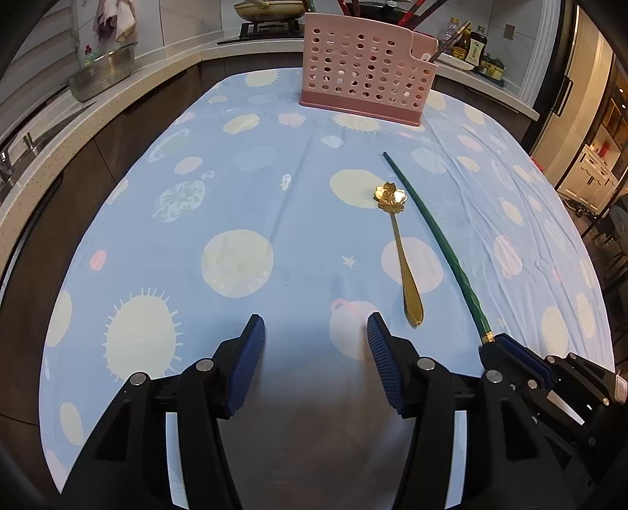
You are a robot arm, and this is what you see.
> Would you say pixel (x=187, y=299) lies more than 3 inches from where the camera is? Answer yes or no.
yes
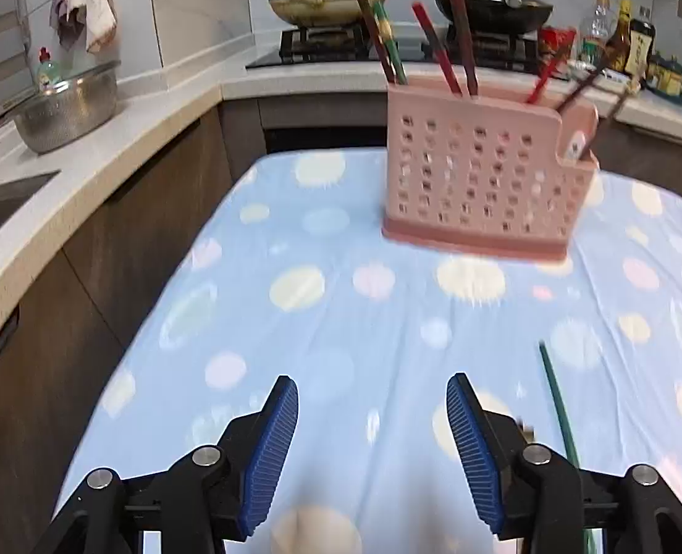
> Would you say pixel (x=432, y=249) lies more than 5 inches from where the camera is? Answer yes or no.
yes
